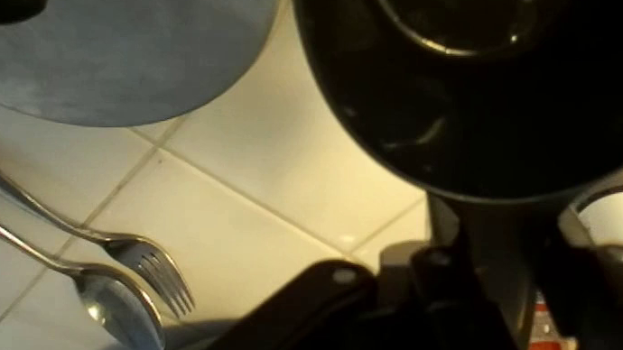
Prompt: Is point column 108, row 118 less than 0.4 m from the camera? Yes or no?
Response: Yes.

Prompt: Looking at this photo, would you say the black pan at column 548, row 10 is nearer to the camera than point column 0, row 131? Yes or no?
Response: Yes.

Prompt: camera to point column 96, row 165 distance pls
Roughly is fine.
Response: 0.32 m.

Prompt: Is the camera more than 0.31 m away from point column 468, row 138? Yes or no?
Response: No.

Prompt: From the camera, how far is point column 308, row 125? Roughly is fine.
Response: 0.29 m.

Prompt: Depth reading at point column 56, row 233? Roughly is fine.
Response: 0.35 m.

